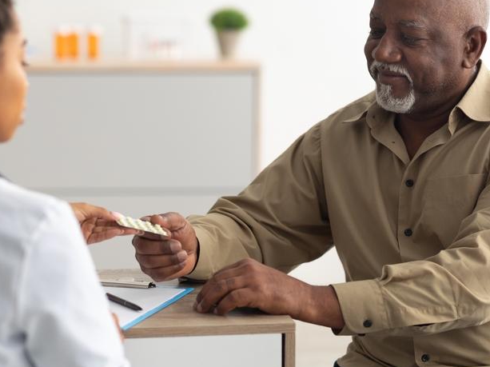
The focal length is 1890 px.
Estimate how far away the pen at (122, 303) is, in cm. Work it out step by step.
Opposite edges: (105, 294), (142, 309)
Actual size parallel to the image plane ≈ 6.1 cm
Size in the image = √((142 - 105)² + (309 - 294)²) = 40 px
Depth = focal length × actual size / size in the image = 1890 × 6.1 / 40 = 288.2 cm
